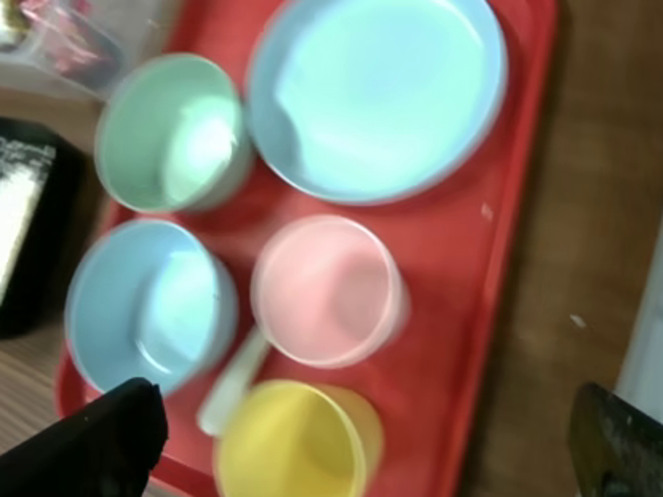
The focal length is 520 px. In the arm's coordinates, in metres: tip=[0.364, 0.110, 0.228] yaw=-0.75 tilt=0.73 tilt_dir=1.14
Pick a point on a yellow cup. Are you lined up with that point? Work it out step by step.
Yellow cup: at (299, 446)
Going straight down, the gripper lands at: (464, 370)
Offset right in the image ≈ -0.103 m
Offset up in the image ≈ -0.048 m
Image right, in the arm's axes = (cos(yaw), sin(yaw)) = (cos(-0.75), sin(-0.75)) = (0.732, -0.682)
Image up, in the arm's axes = (-sin(yaw), cos(yaw)) = (0.682, 0.732)
Move = offset right × image right + offset up × image up = -0.103 × (0.732, -0.682) + (-0.048) × (0.682, 0.732) = (-0.108, 0.035) m
New position = tip + move = (0.364, 0.110) + (-0.108, 0.035) = (0.256, 0.145) m
Distance to move = √((-0.108)² + 0.035²) = 0.114 m
Lined up (within 0.02 m)? 0.114 ≥ 0.02, so no
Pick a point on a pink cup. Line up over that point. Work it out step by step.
Pink cup: at (328, 286)
Going straight down, the gripper lands at: (464, 370)
Offset right in the image ≈ -0.062 m
Offset up in the image ≈ 0.042 m
Image right, in the arm's axes = (cos(yaw), sin(yaw)) = (cos(-0.75), sin(-0.75)) = (0.732, -0.682)
Image up, in the arm's axes = (-sin(yaw), cos(yaw)) = (0.682, 0.732)
Move = offset right × image right + offset up × image up = -0.062 × (0.732, -0.682) + 0.042 × (0.682, 0.732) = (-0.017, 0.073) m
New position = tip + move = (0.364, 0.110) + (-0.017, 0.073) = (0.347, 0.183) m
Distance to move = √((-0.017)² + 0.073²) = 0.075 m
Lined up to begin with (within 0.02 m)? 0.075 ≥ 0.02, so no
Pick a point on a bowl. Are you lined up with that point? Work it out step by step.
Bowl: at (150, 294)
Going straight down, the gripper lands at: (464, 370)
Offset right in the image ≈ -0.232 m
Offset up in the image ≈ 0.049 m
Image right, in the arm's axes = (cos(yaw), sin(yaw)) = (cos(-0.75), sin(-0.75)) = (0.732, -0.682)
Image up, in the arm's axes = (-sin(yaw), cos(yaw)) = (0.682, 0.732)
Move = offset right × image right + offset up × image up = -0.232 × (0.732, -0.682) + 0.049 × (0.682, 0.732) = (-0.136, 0.194) m
New position = tip + move = (0.364, 0.110) + (-0.136, 0.194) = (0.228, 0.304) m
Distance to move = √((-0.136)² + 0.194²) = 0.237 m
Lined up (within 0.02 m)? 0.237 ≥ 0.02, so no
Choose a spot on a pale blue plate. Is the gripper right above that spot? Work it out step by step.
Pale blue plate: at (377, 75)
Going straight down, the gripper lands at: (464, 370)
Offset right in the image ≈ -0.054 m
Offset up in the image ≈ 0.204 m
Image right, in the arm's axes = (cos(yaw), sin(yaw)) = (cos(-0.75), sin(-0.75)) = (0.732, -0.682)
Image up, in the arm's axes = (-sin(yaw), cos(yaw)) = (0.682, 0.732)
Move = offset right × image right + offset up × image up = -0.054 × (0.732, -0.682) + 0.204 × (0.682, 0.732) = (0.100, 0.186) m
New position = tip + move = (0.364, 0.110) + (0.100, 0.186) = (0.464, 0.296) m
Distance to move = √(0.100² + 0.186²) = 0.211 m
Lined up (within 0.02 m)? 0.211 ≥ 0.02, so no
